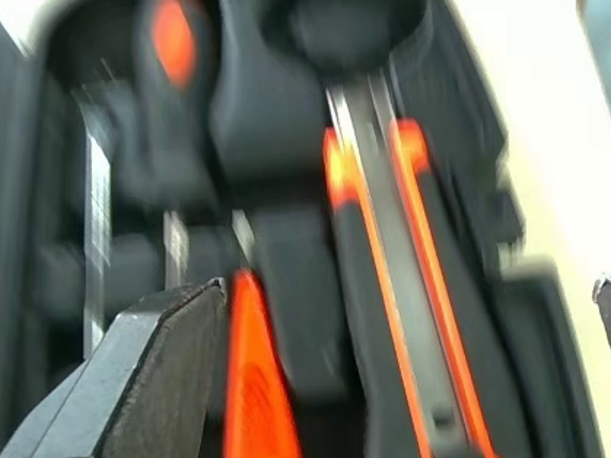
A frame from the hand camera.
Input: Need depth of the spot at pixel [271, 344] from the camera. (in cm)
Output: The spot at pixel [271, 344] appears at a camera distance of 14.9 cm.
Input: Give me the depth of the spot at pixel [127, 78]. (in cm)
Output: From the viewpoint of this photo, the spot at pixel [127, 78] is 20.7 cm away.
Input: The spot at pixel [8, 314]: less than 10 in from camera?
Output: yes
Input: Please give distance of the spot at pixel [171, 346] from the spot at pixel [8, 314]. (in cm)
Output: The 3D distance between the spot at pixel [171, 346] and the spot at pixel [8, 314] comes to 9.8 cm.
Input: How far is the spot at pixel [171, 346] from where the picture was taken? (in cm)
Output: Along the camera's viewing axis, the spot at pixel [171, 346] is 7.8 cm out.
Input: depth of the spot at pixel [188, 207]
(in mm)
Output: Seen from the camera, the spot at pixel [188, 207] lies at a depth of 172 mm.
